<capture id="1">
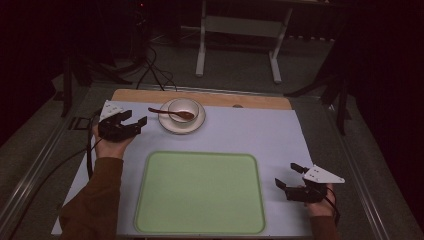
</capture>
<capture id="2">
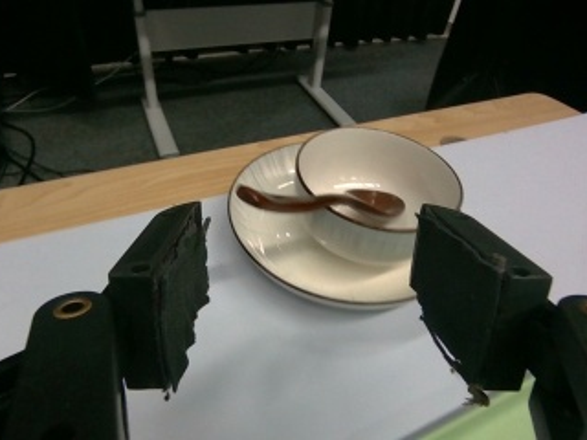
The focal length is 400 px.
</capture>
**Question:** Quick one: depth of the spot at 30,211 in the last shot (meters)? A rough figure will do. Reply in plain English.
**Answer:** The camera sees the spot at 30,211 in the last shot at a depth of 0.34 metres.

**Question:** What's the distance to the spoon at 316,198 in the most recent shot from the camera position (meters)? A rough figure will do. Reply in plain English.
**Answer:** The z-distance from the camera to the spoon at 316,198 in the most recent shot is 0.23 metres.

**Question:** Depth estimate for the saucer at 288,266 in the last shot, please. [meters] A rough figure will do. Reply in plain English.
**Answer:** Seen from the camera, the saucer at 288,266 in the last shot lies at a depth of 0.29 metres.

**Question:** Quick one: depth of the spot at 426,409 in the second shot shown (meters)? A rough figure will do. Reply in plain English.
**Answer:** Looking through the camera, the spot at 426,409 in the second shot shown is about 0.23 metres away.

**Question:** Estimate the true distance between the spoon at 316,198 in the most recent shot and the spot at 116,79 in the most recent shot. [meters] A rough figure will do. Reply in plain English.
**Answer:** The actual distance between the spoon at 316,198 in the most recent shot and the spot at 116,79 in the most recent shot is close to 1.90 metres.

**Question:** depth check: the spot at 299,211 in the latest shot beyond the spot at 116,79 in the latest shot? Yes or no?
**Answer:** No.

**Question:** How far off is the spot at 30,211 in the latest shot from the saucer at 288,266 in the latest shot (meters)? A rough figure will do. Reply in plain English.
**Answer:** The spot at 30,211 in the latest shot lies at a distance from the saucer at 288,266 in the latest shot of about 0.24 metres.

